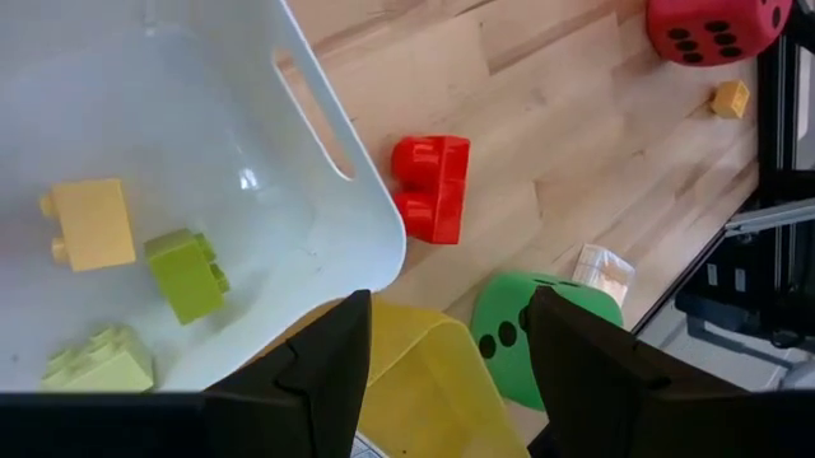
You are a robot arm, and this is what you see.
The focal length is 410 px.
> Which side of the yellow block at 83,202 do I nudge, right or left, so it ends up closer to the middle of the image?
left
> Should a planner that only sees the left half of the picture be able to grasp the green block at 194,284?
yes
> Imagine wiping the image blank with a sideways stroke beginning at the right border. Does the yellow block at 83,202 vanish ahead of the centre point?
no
> Turning the camera which way, left or right, would fail to move the green block at 194,284 toward the centre of the frame?
right
